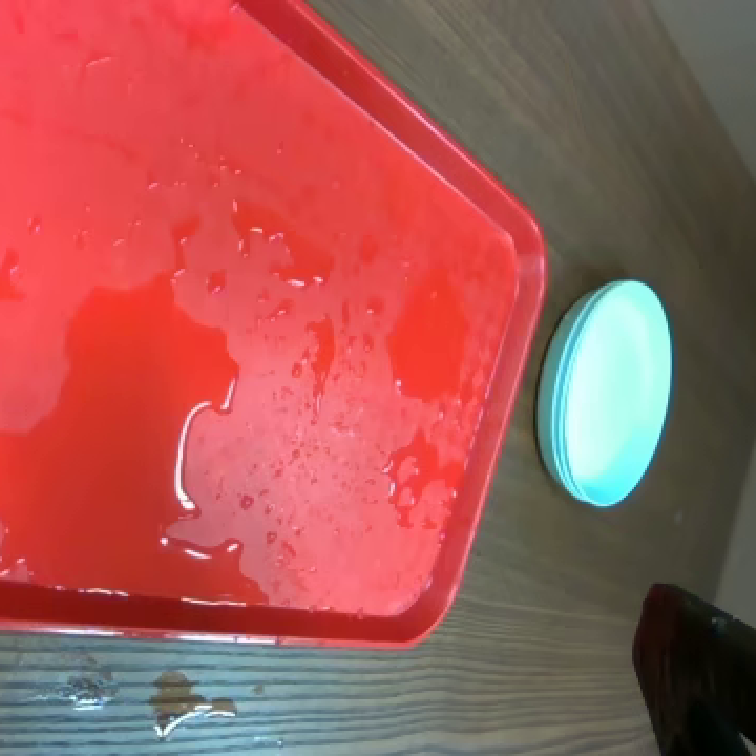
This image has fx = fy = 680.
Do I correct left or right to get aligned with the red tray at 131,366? left
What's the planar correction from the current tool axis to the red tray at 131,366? left: 72 mm, down: 55 mm
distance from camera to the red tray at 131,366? 301 mm
